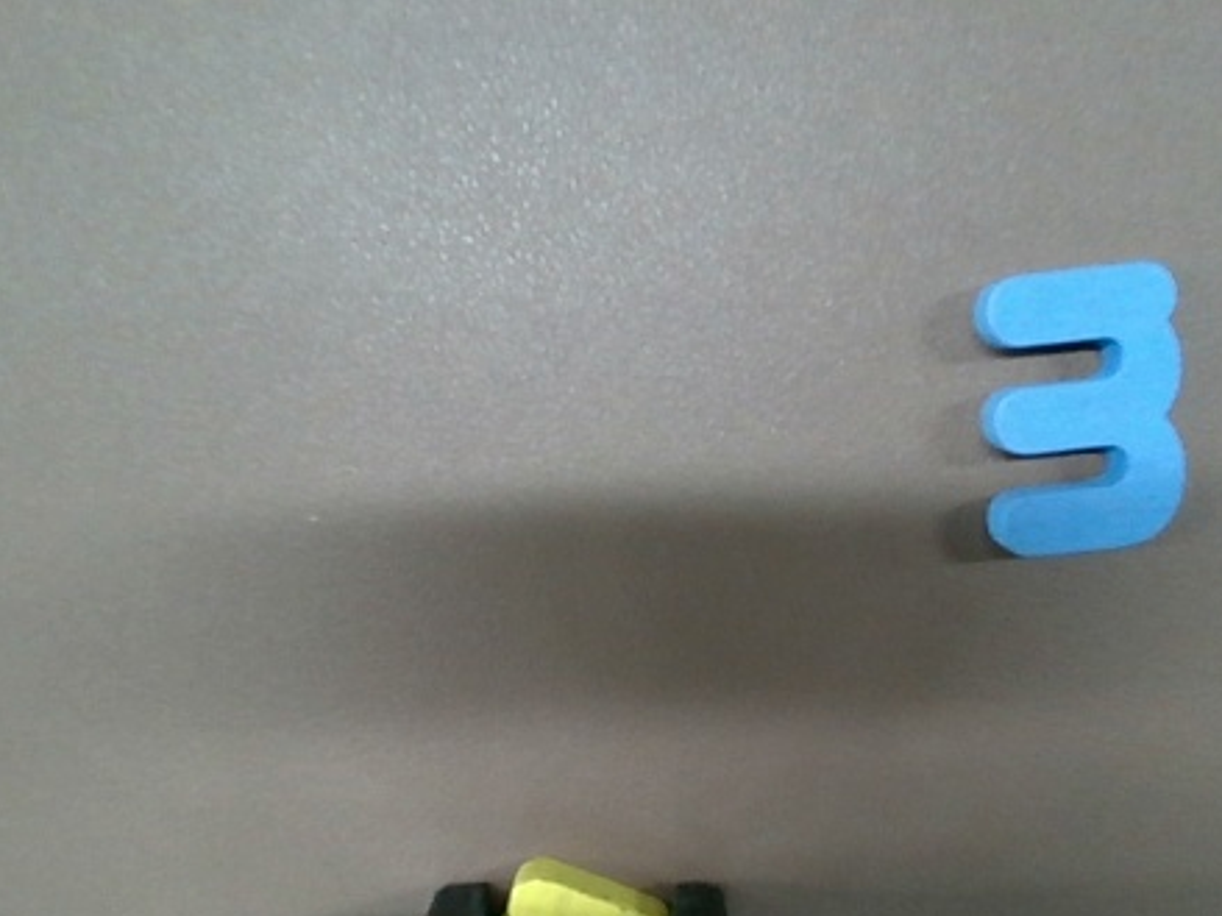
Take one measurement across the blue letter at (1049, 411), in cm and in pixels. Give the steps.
Real size ~ 2.3 cm
Endpoints: (983, 415), (1169, 405)
Size in the image = sqrt((1169 - 983)**2 + (415 - 405)**2) = 186 px
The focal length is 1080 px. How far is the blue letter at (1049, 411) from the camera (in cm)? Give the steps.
Distance from the camera = focal length * real size / size in the image = 1080 * 2.3 / 186 = 13.4 cm
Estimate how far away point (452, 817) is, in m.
0.15
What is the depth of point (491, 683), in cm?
15.0
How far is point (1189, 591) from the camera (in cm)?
14.7
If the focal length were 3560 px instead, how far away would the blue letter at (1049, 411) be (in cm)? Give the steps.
Distance from the camera = focal length * real size / size in the image = 3560 * 2.3 / 186 = 44.0 cm
